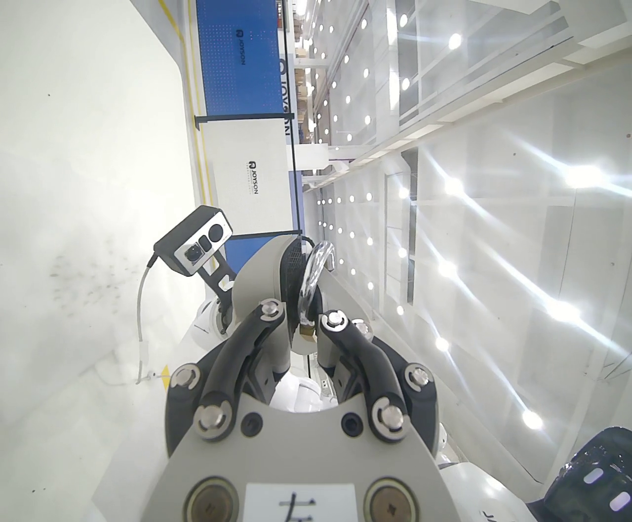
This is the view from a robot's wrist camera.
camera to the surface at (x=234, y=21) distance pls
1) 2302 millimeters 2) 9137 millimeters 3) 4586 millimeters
1
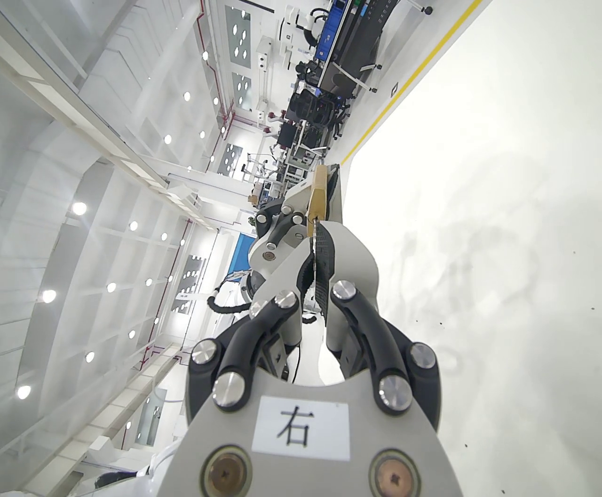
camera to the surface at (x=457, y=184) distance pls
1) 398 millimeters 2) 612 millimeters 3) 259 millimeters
3
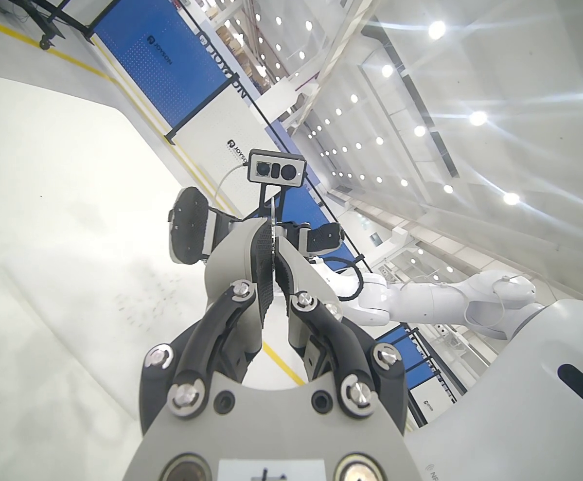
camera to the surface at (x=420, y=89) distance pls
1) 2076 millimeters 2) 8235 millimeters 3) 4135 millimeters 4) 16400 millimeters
3
